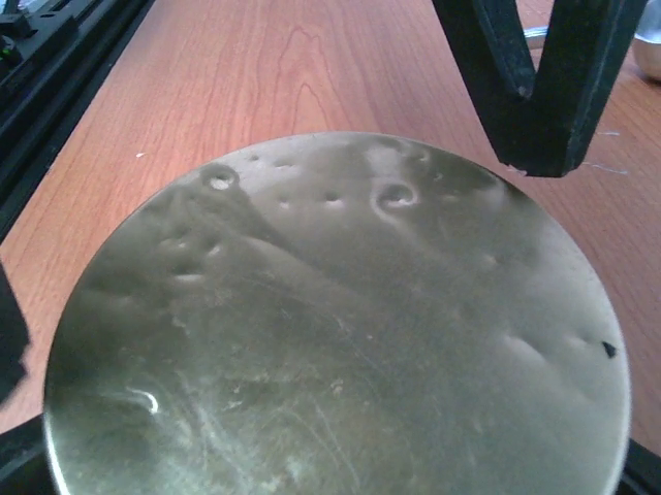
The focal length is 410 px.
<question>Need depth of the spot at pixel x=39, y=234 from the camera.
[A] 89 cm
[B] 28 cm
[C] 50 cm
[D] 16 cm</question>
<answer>[D] 16 cm</answer>
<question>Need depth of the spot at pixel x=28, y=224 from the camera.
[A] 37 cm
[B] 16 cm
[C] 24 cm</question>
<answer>[B] 16 cm</answer>
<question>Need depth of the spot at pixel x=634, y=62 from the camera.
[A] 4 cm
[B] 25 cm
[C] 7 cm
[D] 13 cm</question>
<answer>[B] 25 cm</answer>
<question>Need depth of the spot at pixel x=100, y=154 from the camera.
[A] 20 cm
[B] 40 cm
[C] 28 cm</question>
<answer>[A] 20 cm</answer>
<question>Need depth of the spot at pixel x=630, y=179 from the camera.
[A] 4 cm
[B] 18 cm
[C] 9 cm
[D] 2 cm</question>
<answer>[B] 18 cm</answer>
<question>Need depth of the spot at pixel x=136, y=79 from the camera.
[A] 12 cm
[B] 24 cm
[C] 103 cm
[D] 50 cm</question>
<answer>[B] 24 cm</answer>
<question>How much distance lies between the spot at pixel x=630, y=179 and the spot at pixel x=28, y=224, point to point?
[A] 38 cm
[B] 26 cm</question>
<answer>[B] 26 cm</answer>
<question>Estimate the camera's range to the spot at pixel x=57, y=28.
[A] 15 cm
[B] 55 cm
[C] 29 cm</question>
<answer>[C] 29 cm</answer>
